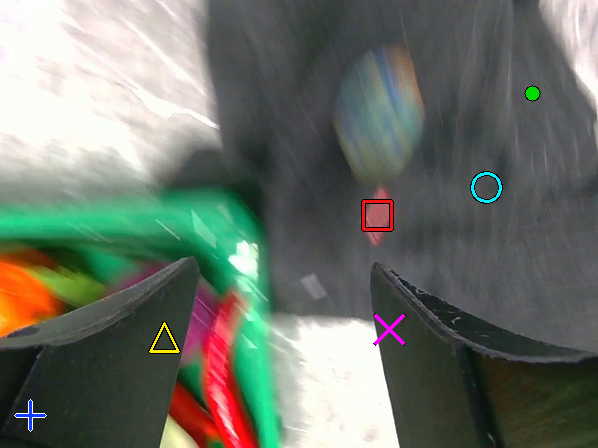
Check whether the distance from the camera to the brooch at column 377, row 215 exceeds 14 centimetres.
yes
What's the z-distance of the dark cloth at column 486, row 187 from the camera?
approx. 25.7 centimetres
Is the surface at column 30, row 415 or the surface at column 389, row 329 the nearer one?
the surface at column 30, row 415
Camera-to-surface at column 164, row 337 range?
approx. 11.4 centimetres
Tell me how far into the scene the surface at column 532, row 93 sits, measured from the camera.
approx. 24.1 centimetres
